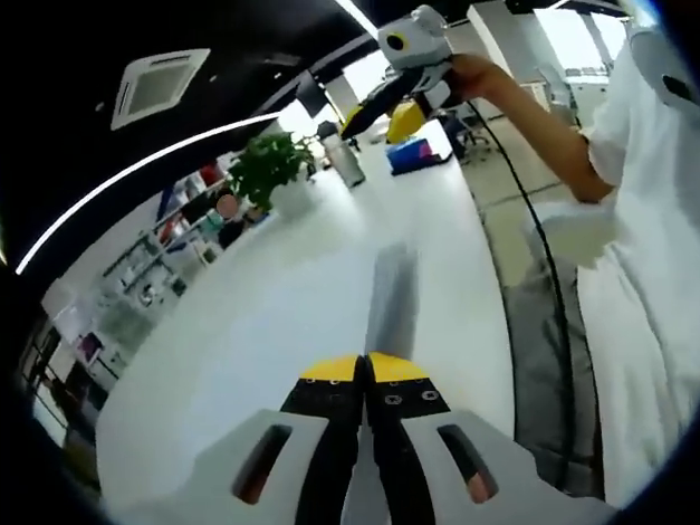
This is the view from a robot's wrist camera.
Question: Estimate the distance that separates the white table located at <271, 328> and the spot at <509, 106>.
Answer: 45.3 centimeters

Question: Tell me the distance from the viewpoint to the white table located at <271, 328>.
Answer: 29.2 centimeters

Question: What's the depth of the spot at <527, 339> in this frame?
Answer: 17.2 centimeters

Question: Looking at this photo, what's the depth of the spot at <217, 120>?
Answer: 366.1 centimeters

